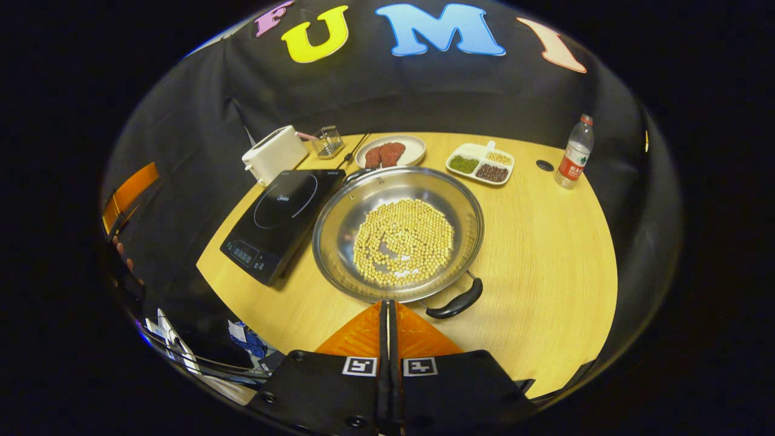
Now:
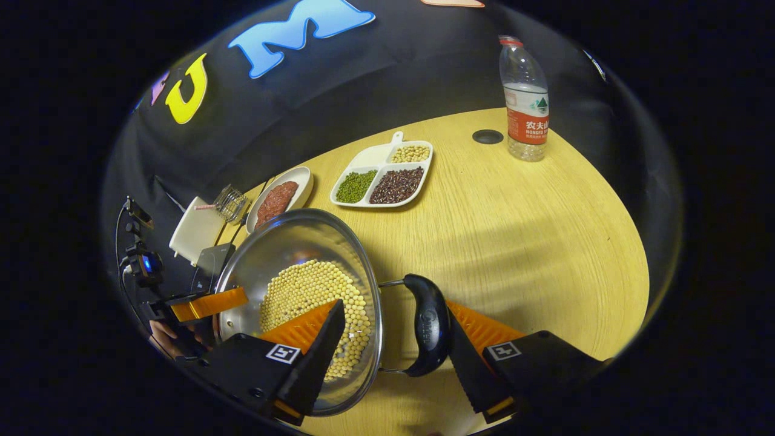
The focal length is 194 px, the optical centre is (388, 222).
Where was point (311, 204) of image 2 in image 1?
[422, 165]
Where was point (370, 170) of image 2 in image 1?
[473, 159]
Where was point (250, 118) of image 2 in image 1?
[373, 82]
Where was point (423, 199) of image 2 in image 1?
[505, 186]
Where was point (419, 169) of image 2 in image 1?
[505, 170]
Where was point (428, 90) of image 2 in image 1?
[519, 119]
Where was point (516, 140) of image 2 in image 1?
[561, 173]
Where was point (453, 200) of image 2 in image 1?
[521, 192]
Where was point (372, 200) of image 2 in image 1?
[476, 176]
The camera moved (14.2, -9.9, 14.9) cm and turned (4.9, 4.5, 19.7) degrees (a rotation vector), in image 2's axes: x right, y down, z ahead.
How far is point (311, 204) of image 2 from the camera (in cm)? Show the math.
Same point in image 1: (422, 165)
Lens distortion: too large to triangulate
Depth ≈ 34.9 cm
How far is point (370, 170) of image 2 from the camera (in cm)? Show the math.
Same point in image 1: (473, 159)
Lens distortion: too large to triangulate
Depth ≈ 31.3 cm
